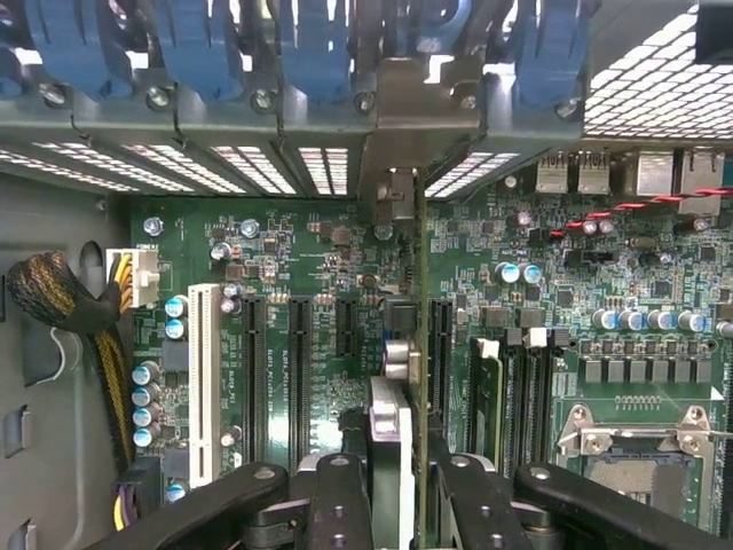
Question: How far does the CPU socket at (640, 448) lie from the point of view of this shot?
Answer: roughly 20.8 cm

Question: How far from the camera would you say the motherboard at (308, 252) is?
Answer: roughly 20.0 cm

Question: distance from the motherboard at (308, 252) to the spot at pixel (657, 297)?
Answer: roughly 16.2 cm

